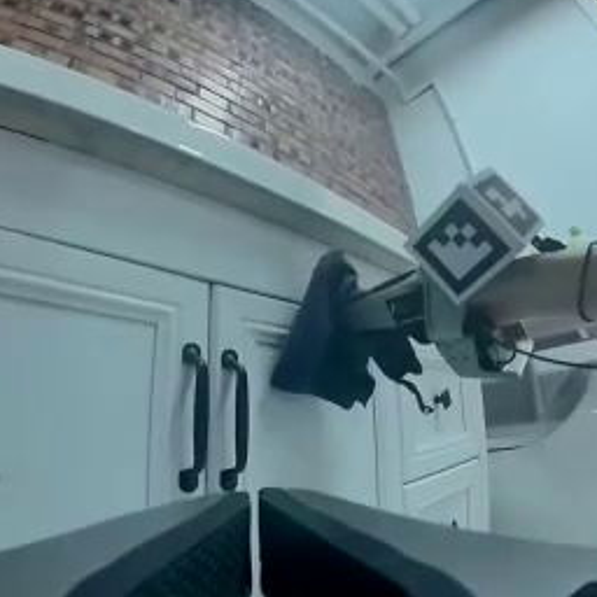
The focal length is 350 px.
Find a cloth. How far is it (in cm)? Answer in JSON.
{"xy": [325, 357], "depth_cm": 35.0}
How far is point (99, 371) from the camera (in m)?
0.260
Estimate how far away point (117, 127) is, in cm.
26.9
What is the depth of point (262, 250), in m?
0.391
